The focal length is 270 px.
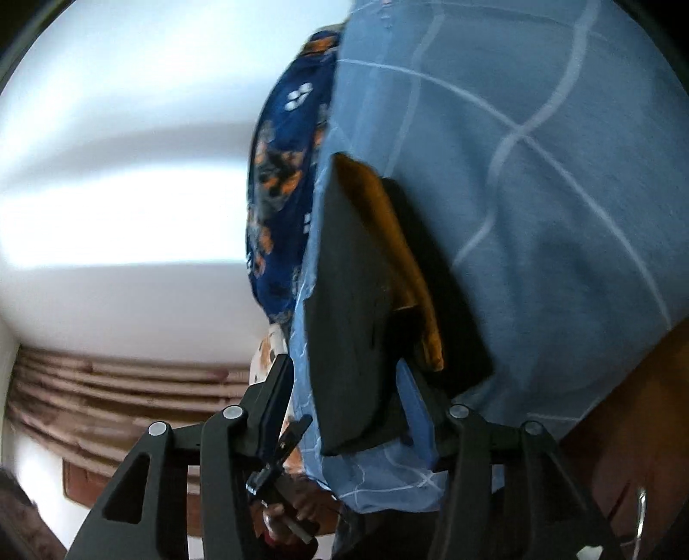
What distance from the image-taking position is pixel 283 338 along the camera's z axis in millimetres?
1001

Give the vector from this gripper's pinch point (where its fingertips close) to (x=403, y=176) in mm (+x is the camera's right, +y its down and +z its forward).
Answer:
(45, -126, 56)

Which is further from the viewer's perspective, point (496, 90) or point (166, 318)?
point (166, 318)

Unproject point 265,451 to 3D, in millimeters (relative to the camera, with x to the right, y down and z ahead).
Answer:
(-23, 48, 68)

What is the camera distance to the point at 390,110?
0.20 meters

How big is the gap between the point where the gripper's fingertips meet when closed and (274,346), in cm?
91.8

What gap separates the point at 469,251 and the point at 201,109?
710mm

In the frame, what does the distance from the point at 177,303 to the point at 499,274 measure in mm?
1145

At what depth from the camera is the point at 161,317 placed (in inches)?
38.99

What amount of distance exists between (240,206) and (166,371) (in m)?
1.09

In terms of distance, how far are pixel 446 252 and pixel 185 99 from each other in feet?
2.35

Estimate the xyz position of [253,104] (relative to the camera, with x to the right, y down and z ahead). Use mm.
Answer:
(-223, -471, 512)

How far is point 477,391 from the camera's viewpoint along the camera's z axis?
0.382 ft

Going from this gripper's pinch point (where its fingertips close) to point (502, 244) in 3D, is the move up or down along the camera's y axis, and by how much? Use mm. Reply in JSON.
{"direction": "up", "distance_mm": 58}

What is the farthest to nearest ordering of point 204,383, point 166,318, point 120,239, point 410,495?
point 204,383 > point 166,318 > point 120,239 > point 410,495

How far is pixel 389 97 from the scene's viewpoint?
19.4 cm

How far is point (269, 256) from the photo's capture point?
65.5 cm

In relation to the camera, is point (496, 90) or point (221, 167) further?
point (221, 167)

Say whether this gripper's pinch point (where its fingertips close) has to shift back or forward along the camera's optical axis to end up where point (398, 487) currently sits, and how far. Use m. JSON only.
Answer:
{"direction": "forward", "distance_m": 0.070}

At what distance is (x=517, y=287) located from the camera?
3.72 inches

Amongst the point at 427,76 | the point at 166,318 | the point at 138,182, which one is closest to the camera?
the point at 427,76

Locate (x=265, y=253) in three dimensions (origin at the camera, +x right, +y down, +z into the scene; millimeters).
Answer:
(-201, -104, 660)

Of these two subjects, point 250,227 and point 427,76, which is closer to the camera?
point 427,76

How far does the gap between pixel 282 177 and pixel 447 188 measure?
45.5 cm

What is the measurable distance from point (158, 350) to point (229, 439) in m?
1.48

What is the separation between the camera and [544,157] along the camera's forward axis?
70 millimetres

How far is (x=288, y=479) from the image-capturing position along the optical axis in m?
0.33
